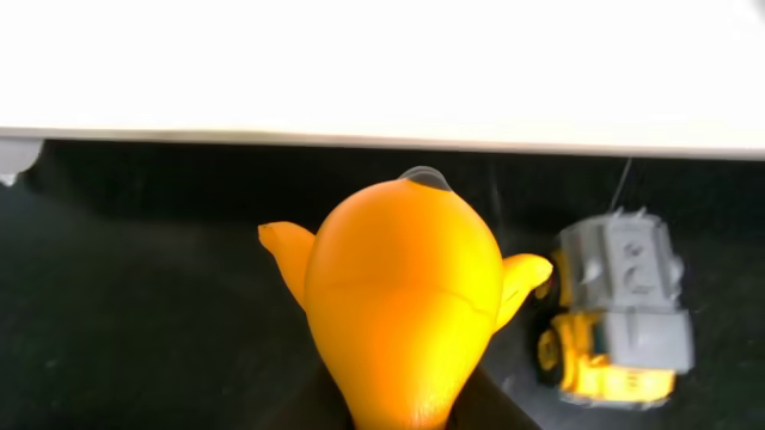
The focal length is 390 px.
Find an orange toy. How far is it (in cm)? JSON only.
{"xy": [423, 320], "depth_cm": 6.8}
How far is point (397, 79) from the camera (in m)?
0.214
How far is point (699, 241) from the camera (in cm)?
27.5
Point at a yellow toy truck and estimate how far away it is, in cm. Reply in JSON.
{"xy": [614, 339], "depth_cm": 19.1}
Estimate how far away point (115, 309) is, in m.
0.271
